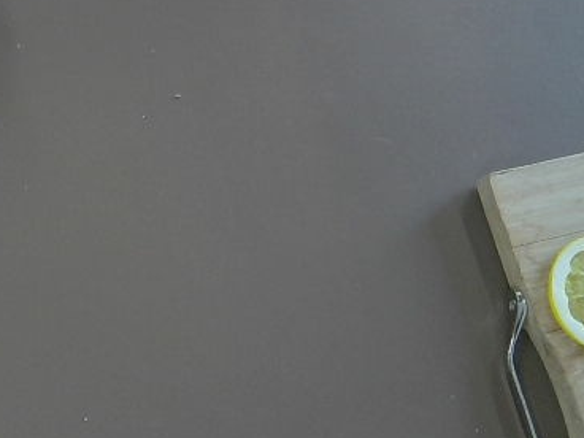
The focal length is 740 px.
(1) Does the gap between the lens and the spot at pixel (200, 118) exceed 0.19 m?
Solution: yep
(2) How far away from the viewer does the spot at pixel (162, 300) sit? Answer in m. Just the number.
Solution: 0.371
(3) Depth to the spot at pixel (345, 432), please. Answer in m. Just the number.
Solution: 0.374
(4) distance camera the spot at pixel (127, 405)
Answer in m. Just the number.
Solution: 0.357
